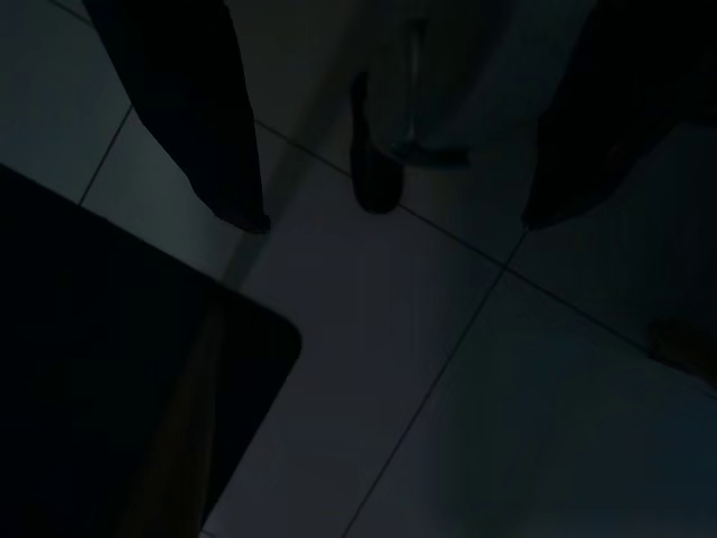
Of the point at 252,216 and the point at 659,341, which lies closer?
the point at 252,216

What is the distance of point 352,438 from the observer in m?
0.69

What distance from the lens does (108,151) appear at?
0.62 m

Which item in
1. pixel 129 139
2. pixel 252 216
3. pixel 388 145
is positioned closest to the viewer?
pixel 252 216

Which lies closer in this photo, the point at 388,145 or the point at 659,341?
the point at 388,145

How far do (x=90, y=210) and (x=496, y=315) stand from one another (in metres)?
0.61

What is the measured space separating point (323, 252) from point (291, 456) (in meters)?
0.32

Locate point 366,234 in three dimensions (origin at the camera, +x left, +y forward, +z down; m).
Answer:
(-0.011, 0.640, -0.061)

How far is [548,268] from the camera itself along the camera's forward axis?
0.66 meters

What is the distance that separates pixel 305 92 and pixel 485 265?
353 millimetres

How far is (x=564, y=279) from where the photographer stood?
0.66 m

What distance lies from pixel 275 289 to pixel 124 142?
29.2 centimetres

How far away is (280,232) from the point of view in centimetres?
63.5

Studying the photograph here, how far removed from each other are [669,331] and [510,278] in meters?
0.25

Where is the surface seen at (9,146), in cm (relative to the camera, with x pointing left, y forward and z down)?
(48.7, 61.2, -18.3)

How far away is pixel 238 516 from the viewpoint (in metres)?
0.70

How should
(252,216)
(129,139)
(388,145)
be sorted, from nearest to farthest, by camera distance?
(252,216) < (388,145) < (129,139)

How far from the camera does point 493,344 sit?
2.198ft

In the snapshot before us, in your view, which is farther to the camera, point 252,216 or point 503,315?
point 503,315

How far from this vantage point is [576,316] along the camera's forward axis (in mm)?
667

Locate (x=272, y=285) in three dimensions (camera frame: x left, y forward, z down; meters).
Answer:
(0.125, 0.646, 0.011)

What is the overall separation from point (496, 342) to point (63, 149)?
683 mm

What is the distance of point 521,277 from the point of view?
656 millimetres
